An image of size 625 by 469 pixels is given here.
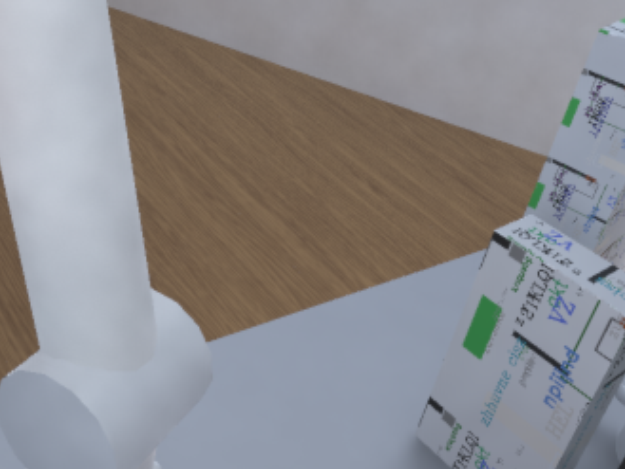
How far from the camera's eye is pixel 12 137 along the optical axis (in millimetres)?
329

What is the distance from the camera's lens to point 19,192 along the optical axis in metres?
0.340

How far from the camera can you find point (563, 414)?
0.515 meters

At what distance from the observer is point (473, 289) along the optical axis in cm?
53.7

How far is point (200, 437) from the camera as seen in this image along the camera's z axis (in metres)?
0.567

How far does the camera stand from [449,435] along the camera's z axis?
58.8cm

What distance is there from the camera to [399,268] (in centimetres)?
226.8

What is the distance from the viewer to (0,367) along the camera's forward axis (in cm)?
167.7

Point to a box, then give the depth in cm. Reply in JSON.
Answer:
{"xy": [534, 365], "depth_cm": 52.0}
